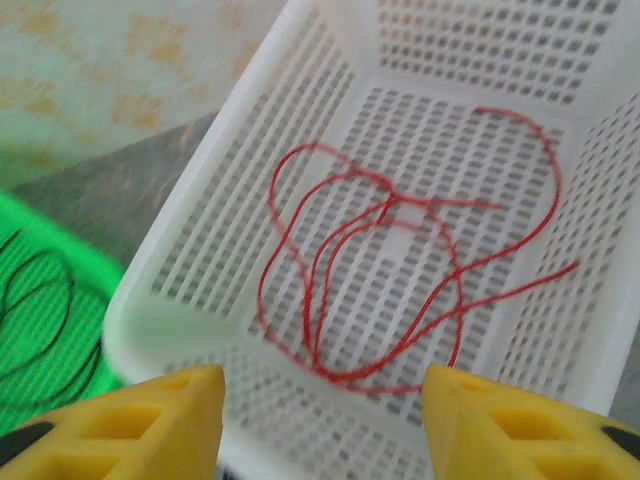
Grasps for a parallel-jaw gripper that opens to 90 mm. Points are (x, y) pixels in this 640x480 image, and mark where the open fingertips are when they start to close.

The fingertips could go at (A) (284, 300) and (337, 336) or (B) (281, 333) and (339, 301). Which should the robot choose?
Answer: A

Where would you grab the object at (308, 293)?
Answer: [[297, 309], [321, 311]]

